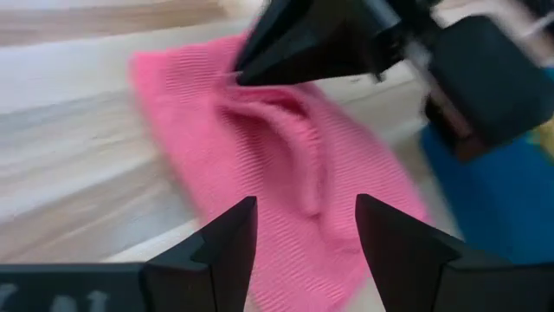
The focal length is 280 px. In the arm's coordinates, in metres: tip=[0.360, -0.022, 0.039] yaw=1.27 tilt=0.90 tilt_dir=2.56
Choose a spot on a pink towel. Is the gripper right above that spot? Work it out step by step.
Pink towel: pixel (266, 142)
Going straight down, the gripper lands at: (273, 232)
Error right in the image ≈ -0.008 m
Error up in the image ≈ 0.048 m
Image right, in the arm's axes = (cos(yaw), sin(yaw)) = (cos(1.27), sin(1.27)) = (0.296, 0.955)
Image up, in the arm's axes = (-sin(yaw), cos(yaw)) = (-0.955, 0.296)
Move = error right * image right + error up * image up = -0.008 * (0.296, 0.955) + 0.048 * (-0.955, 0.296) = (-0.048, 0.007) m
Target = tip + move = (0.360, -0.022) + (-0.048, 0.007) = (0.312, -0.015) m
Distance to move = sqrt((-0.048)^2 + 0.007^2) = 0.049 m
Lined up (within 0.02 m)? 0.049 >= 0.02, so no
